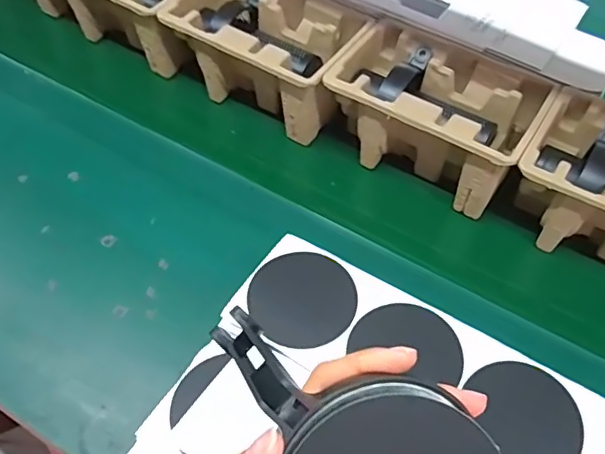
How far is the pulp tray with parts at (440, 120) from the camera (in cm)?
63.6
